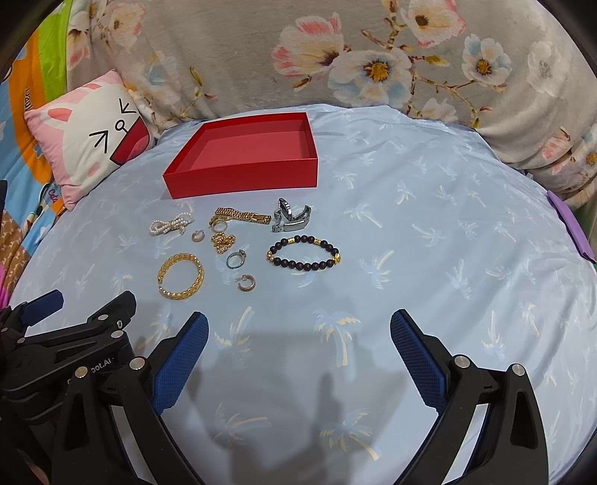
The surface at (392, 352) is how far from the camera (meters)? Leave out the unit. 0.177
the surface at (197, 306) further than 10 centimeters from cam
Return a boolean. True
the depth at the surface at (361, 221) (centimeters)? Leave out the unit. 28.9
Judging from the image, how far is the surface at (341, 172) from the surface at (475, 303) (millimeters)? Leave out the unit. 286
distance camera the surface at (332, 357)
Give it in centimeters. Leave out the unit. 17.8
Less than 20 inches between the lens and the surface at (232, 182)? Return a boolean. True
